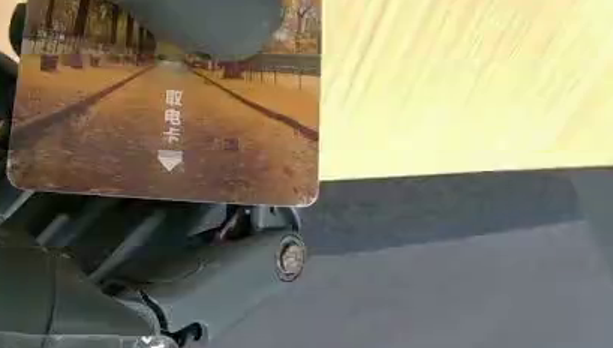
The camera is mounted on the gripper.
- If I'm looking through this camera, how far away is the point at (609, 183) in inches?
- Approx. 54.0 in
- How far does the camera sit from the card at (177, 71) in inches?
- Approx. 4.4 in
- How far does the camera sit from the point at (525, 147) in inches?
- Approx. 13.4 in
- Looking at this photo, what's the depth of the point at (343, 101) in inches?
- Approx. 9.9 in
